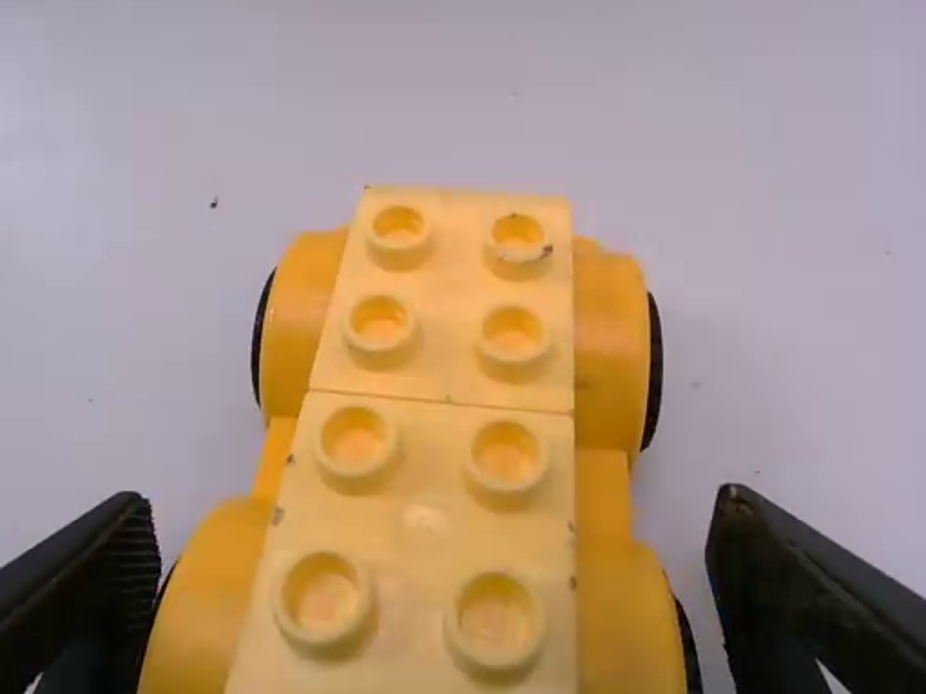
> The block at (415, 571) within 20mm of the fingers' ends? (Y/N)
N
